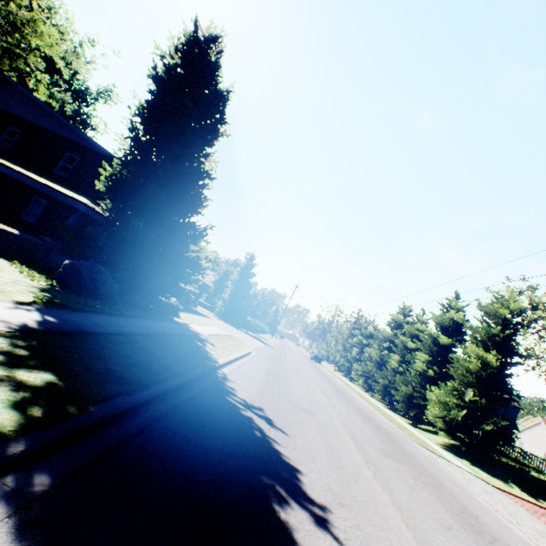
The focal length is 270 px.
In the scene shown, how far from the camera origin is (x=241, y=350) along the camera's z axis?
47.3ft

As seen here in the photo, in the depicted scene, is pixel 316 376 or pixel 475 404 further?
pixel 316 376

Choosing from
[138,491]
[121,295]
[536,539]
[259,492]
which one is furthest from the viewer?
[121,295]

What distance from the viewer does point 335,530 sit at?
3.28 metres

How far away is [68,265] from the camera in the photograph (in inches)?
364

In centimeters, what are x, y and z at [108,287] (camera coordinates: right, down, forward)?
(-599, 51, 996)

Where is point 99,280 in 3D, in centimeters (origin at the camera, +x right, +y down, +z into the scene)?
(-608, 25, 955)

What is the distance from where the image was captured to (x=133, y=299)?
1325cm

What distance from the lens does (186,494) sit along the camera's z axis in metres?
2.68

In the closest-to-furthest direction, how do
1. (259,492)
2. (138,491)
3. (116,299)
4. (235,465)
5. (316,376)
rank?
(138,491) < (259,492) < (235,465) < (116,299) < (316,376)

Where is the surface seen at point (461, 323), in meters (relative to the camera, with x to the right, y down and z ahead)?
(15.75, 4.25, 22.86)

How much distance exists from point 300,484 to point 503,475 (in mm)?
17445

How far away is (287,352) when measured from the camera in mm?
35531

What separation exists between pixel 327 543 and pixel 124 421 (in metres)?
2.70

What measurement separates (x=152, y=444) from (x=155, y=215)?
11.5 m

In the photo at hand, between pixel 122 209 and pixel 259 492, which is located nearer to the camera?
pixel 259 492

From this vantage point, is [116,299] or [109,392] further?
[116,299]

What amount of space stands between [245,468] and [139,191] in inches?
489

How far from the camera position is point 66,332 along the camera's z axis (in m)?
4.93

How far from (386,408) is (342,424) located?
1818 cm

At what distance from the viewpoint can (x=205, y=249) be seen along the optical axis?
16.1 meters

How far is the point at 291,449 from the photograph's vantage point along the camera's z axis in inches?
198

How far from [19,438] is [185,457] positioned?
168cm
